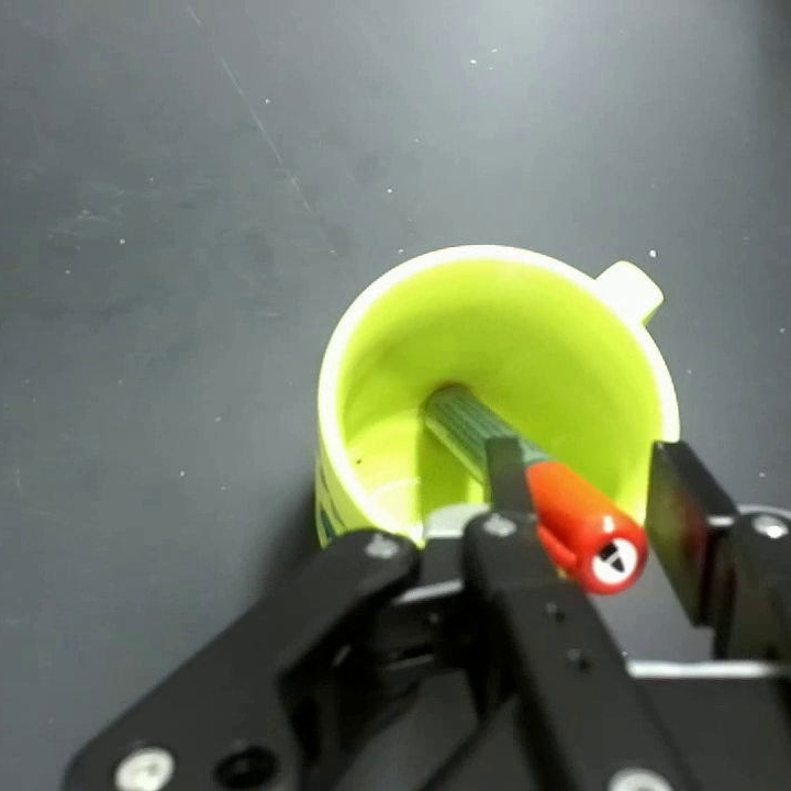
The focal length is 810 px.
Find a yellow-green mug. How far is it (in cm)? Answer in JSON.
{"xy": [489, 320], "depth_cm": 22.7}
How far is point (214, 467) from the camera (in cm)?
26.8
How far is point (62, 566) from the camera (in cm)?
24.8
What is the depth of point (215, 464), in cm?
26.9
